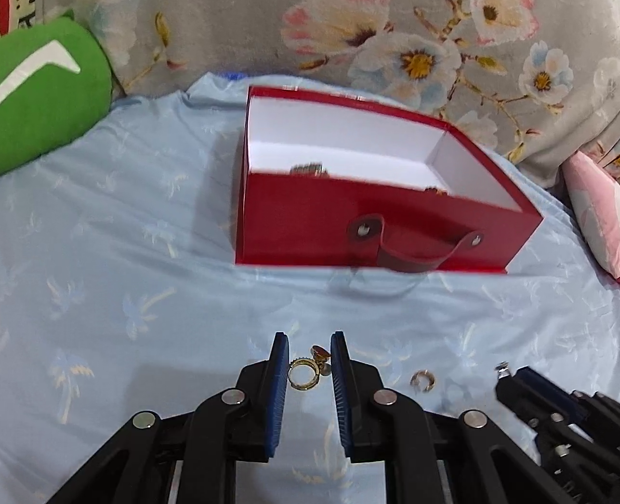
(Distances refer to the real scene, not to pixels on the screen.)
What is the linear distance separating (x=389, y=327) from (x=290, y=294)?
8.3 cm

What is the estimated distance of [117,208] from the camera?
26.3cm

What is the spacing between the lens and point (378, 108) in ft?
1.299

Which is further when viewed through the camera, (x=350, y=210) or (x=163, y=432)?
(x=350, y=210)

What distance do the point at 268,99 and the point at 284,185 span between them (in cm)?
23.8

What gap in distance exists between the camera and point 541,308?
11.20 inches

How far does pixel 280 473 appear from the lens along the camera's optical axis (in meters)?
0.134

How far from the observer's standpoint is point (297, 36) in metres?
0.420

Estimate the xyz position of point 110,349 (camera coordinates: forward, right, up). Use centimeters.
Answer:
(16.3, -13.9, -6.6)

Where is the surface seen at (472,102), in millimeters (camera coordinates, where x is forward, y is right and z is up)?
(507, 346, 323)

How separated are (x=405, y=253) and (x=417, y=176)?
224mm

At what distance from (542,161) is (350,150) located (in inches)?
20.69

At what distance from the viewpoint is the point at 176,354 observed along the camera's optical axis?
0.176 meters

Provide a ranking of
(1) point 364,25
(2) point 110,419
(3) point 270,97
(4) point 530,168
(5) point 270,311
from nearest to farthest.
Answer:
1. (2) point 110,419
2. (5) point 270,311
3. (3) point 270,97
4. (1) point 364,25
5. (4) point 530,168

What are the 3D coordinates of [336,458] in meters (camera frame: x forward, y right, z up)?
(0.146, 0.016, -0.124)

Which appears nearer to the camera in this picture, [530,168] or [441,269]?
[441,269]

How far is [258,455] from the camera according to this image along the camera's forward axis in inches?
2.49

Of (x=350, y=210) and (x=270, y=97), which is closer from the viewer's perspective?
(x=350, y=210)

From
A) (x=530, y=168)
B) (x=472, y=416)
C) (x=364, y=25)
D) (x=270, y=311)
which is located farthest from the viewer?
(x=530, y=168)

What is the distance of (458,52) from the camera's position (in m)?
0.420

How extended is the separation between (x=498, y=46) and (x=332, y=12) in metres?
0.329

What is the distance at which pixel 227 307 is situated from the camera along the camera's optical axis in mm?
213

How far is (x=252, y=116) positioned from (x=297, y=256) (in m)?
0.241
